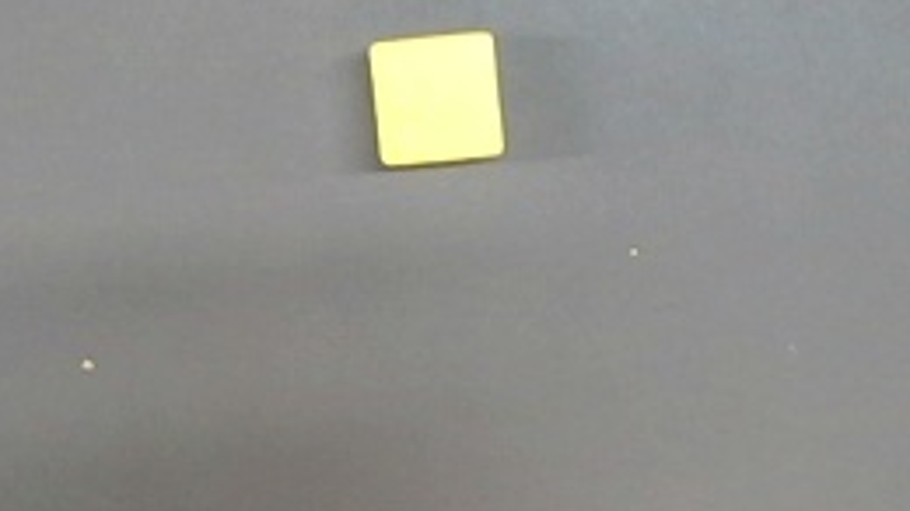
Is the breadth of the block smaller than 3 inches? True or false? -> True
